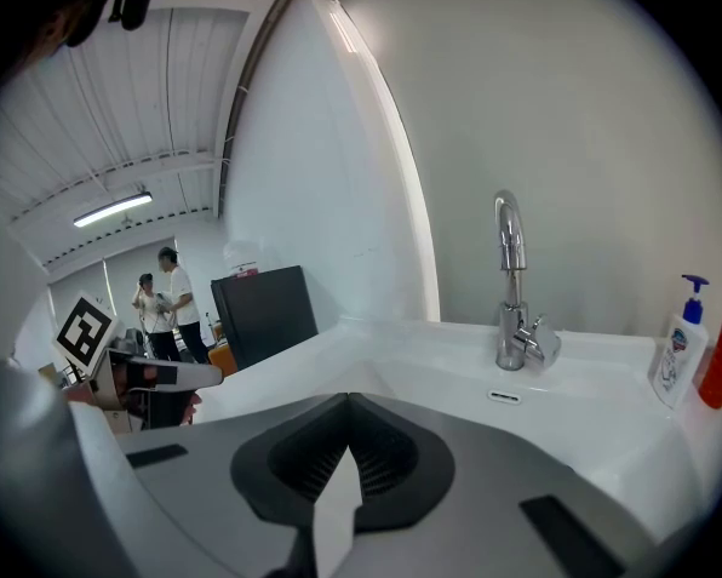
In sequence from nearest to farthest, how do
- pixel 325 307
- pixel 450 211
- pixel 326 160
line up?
pixel 450 211 → pixel 326 160 → pixel 325 307

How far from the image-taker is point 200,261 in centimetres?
263.2

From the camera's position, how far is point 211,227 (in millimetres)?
2731

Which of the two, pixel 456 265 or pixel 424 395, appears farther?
pixel 456 265

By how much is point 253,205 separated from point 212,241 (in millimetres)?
2515

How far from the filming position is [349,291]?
610mm

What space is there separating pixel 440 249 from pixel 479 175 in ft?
0.74

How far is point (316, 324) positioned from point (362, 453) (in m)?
0.81

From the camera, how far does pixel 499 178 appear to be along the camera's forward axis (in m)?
0.35

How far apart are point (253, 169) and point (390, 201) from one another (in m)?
1.22

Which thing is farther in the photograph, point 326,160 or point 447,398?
point 326,160

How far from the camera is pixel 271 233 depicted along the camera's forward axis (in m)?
1.00

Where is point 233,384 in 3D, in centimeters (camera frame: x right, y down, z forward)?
(-30.1, 22.4, 34.4)

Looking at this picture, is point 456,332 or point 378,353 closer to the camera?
point 456,332

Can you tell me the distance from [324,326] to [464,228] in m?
0.66

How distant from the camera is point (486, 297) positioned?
0.44m

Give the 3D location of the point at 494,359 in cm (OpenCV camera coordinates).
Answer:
(24.1, 12.2, 27.6)

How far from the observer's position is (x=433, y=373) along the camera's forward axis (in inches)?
12.11

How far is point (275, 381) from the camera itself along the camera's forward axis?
1.182ft

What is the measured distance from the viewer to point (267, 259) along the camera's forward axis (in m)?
1.15

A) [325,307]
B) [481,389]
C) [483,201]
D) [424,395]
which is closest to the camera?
[481,389]

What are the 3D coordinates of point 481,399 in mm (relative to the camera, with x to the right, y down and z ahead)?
(200, 177, 242)

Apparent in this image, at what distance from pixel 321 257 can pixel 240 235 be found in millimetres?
1483
